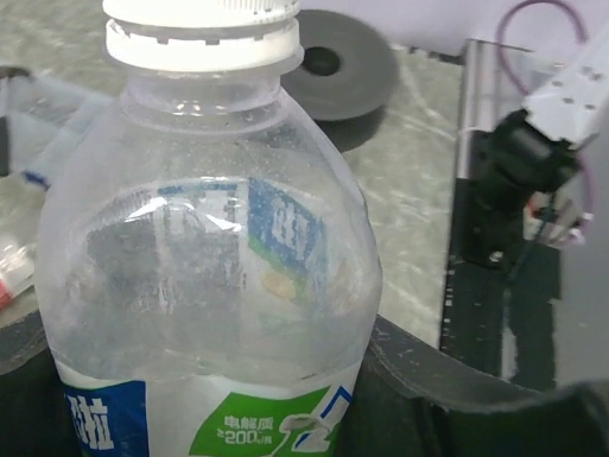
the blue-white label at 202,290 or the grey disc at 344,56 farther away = grey disc
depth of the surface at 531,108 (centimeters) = 51.5
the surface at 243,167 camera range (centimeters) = 7.6
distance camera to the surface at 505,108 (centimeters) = 74.3
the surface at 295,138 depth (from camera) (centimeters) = 8.4
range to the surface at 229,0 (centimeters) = 6.6
